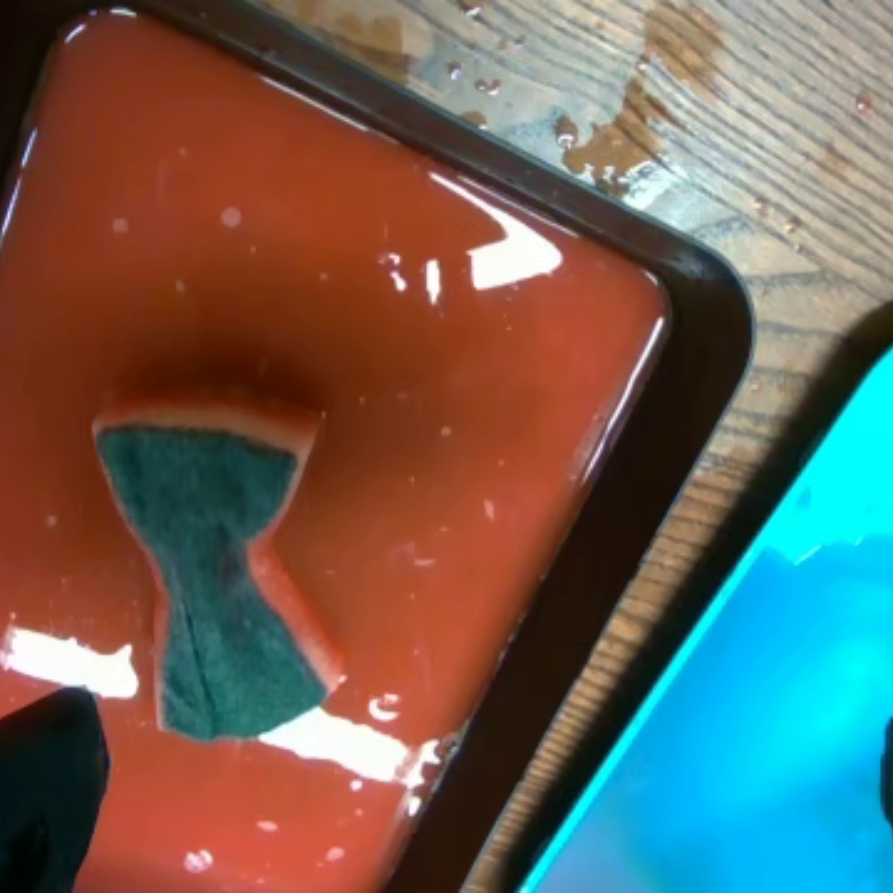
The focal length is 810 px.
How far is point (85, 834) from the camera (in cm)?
9.2
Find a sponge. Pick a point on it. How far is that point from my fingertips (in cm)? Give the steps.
Where the fingertips would meet: pixel (488, 734), depth ≈ 9.5 cm
Sponge: pixel (204, 457), depth ≈ 19.3 cm
Ahead = object depth - fingertip depth = 19.3 - 9.5 = 9.8 cm
Right of the fingertips ≈ -6.9 cm
Down from the fingertips ≈ -3.2 cm
Total distance = √(ahead² + right² + down²) = √(9.8² + (-6.9)² + (-3.2)²) = 12.4 cm
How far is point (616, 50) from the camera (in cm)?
21.3
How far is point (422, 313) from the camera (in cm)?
22.0
